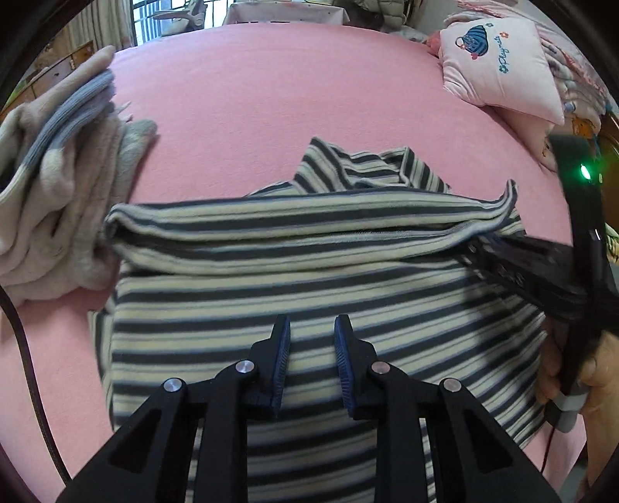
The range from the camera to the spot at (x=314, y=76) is 309 millimeters.
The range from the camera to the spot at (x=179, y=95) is 243 millimeters.
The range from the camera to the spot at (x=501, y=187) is 264 millimeters.
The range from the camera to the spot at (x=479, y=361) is 126 millimeters.
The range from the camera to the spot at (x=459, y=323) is 140 millimeters.
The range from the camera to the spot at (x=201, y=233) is 134 millimeters.
